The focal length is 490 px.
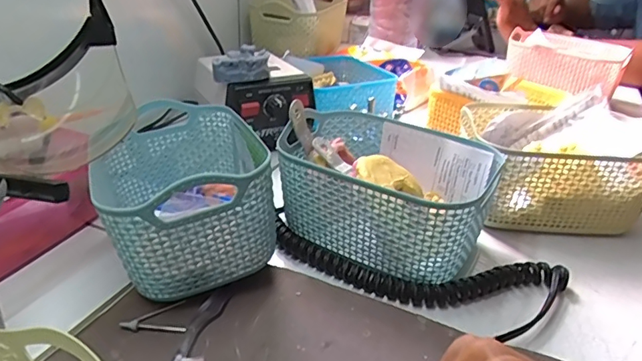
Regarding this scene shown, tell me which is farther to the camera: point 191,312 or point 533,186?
point 533,186

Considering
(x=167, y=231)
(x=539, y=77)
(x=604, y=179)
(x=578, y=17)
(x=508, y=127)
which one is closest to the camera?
(x=167, y=231)

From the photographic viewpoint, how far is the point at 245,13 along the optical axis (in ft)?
2.38

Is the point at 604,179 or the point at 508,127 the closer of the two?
the point at 604,179

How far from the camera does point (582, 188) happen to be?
410 mm

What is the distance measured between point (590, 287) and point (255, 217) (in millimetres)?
266

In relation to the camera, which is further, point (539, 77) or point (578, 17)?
point (578, 17)

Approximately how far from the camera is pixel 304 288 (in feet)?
1.18

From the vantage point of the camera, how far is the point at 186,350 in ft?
0.99

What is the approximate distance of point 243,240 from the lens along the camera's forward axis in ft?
1.08

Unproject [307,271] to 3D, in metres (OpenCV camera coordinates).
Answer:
(-0.010, 0.071, 0.384)

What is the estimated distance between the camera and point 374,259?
36.9cm

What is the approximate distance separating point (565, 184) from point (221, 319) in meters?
0.29

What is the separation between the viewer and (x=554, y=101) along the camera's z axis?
626 mm

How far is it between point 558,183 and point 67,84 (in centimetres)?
39.7

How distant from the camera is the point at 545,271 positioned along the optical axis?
1.226ft

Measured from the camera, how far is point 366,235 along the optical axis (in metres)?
0.36

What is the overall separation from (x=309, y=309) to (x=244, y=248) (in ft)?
0.20

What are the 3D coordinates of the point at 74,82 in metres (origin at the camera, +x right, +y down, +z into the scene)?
(-0.186, -0.074, 0.371)

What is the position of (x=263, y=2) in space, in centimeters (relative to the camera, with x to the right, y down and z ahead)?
(-8.1, -25.1, 69.3)

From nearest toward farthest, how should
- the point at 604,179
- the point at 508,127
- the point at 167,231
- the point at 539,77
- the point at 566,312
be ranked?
the point at 167,231
the point at 566,312
the point at 604,179
the point at 508,127
the point at 539,77

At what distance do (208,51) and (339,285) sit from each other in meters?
0.42

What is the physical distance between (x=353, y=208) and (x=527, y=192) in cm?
16.2
